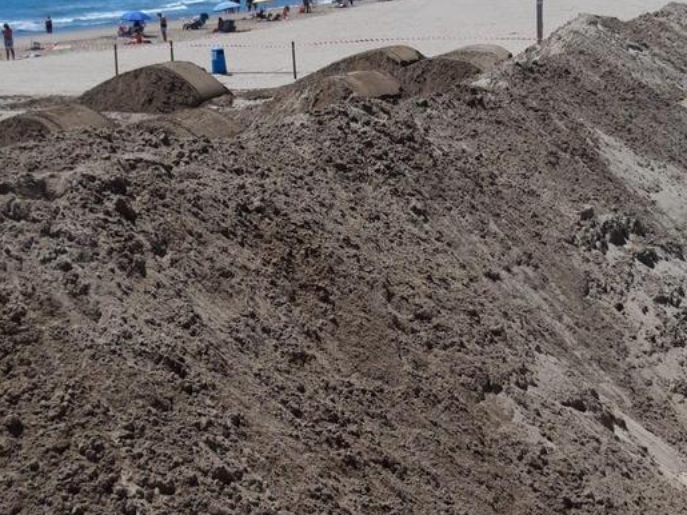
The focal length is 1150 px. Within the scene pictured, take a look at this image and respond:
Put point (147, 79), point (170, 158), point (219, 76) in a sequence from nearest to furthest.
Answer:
point (170, 158)
point (147, 79)
point (219, 76)

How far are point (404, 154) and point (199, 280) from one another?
12.4 ft

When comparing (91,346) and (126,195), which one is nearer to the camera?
(91,346)

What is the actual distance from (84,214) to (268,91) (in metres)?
19.2

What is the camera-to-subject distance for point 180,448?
650 cm

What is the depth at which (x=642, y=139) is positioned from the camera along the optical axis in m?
16.1

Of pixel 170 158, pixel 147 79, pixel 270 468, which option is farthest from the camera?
pixel 147 79

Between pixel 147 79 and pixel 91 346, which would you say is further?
pixel 147 79

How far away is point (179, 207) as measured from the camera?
8645 mm

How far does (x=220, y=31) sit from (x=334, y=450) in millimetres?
43080

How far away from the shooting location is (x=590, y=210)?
12.3 m

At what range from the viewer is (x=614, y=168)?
562 inches

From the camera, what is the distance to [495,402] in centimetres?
861

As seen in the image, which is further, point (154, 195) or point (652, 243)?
point (652, 243)

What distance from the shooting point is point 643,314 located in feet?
36.8

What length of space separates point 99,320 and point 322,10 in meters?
60.2

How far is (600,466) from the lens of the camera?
8568 millimetres

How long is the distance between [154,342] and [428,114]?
6825mm

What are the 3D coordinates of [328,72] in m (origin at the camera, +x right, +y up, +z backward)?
(-0.31, 3.84, -24.16)

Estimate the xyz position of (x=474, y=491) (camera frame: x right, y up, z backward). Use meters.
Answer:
(0.87, -1.55, -7.60)

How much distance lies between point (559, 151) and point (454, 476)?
22.4 ft

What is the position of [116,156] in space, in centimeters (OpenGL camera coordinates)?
(-183, 81, -931)

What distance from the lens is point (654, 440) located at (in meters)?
9.60
